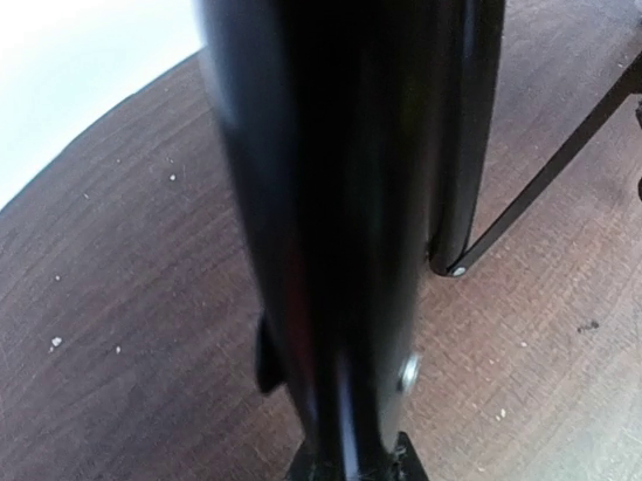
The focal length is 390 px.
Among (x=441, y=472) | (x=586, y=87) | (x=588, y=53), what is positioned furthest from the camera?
(x=588, y=53)

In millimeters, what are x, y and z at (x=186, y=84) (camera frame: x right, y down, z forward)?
(-121, -138, 321)

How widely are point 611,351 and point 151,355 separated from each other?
25.0 centimetres

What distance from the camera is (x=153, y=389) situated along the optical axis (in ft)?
0.627

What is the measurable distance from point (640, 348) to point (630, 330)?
0.012 m

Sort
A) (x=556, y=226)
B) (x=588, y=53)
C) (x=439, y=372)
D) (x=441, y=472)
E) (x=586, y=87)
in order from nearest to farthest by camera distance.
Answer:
(x=441, y=472) < (x=439, y=372) < (x=556, y=226) < (x=586, y=87) < (x=588, y=53)

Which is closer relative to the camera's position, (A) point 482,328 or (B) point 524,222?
(A) point 482,328

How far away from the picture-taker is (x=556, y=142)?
233 mm

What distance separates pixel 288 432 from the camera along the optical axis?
0.172 metres

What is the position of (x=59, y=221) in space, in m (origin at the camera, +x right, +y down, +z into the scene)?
(-0.207, -0.015, 0.265)

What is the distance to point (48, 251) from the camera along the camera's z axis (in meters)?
0.253

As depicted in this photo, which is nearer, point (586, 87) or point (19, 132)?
point (586, 87)

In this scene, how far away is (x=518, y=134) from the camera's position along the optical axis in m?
0.240

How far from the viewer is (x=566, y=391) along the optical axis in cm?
15.8

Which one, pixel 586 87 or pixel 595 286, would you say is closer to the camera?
pixel 595 286

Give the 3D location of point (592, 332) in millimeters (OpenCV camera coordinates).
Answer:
(142, 49, 169)

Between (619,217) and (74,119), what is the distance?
1.498 feet

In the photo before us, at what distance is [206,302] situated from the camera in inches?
8.37

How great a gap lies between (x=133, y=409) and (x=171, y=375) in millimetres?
31

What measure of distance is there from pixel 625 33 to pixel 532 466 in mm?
431

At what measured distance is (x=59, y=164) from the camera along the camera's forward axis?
0.988 feet

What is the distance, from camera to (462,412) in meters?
0.164

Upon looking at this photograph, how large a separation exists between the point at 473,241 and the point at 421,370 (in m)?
0.077
